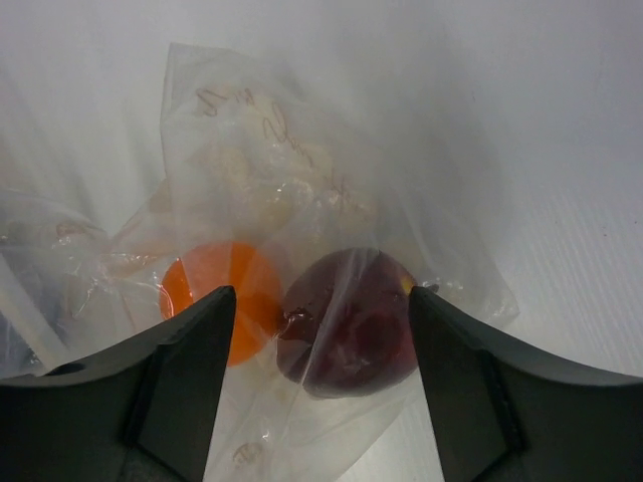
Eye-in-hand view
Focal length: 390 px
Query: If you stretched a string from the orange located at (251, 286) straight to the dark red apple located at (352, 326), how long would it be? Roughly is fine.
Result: 0.07 m
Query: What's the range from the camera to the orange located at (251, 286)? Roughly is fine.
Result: 0.24 m
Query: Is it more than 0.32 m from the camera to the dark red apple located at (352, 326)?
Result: No
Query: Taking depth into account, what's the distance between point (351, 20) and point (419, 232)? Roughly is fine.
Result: 0.14 m
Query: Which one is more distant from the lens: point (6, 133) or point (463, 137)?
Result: Point (6, 133)
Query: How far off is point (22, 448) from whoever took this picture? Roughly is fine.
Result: 0.05 m
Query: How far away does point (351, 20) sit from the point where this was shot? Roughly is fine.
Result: 0.25 m
